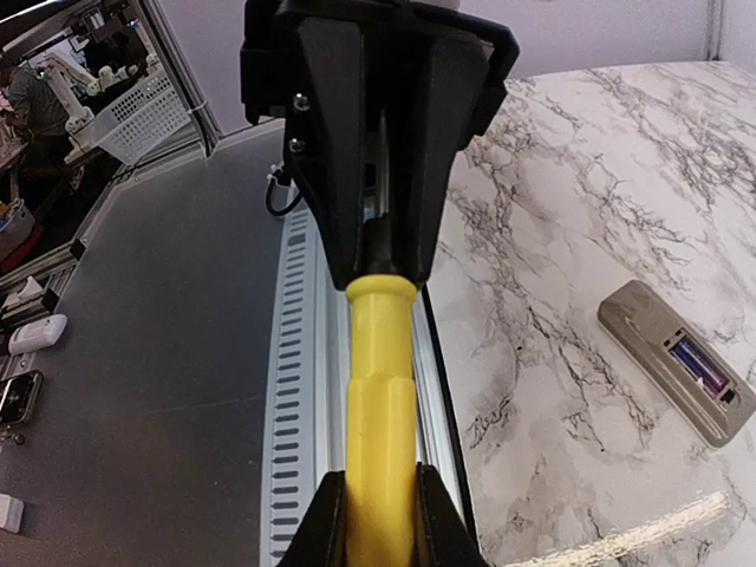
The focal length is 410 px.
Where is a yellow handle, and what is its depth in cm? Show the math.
Location: (382, 404)
Endpoints: (347, 421), (415, 421)
Span in the image = 415 - 347 = 68 px
True span: about 1.5 cm
Depth = focal length * true span / span in the image = 410 * 1.5 / 68 = 9.0 cm
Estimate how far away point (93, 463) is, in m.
0.281
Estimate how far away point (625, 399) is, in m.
0.217
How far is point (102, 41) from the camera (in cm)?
63.3
